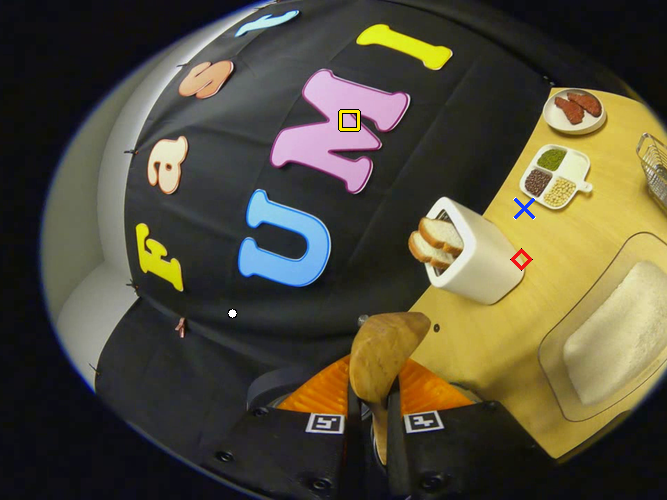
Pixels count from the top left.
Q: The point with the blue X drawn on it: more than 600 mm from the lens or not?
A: no
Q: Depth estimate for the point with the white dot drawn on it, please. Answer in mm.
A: 757 mm
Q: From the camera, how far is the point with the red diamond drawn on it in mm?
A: 314 mm
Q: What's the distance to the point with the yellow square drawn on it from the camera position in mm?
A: 499 mm
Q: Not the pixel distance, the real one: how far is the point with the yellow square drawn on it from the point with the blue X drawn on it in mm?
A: 496 mm
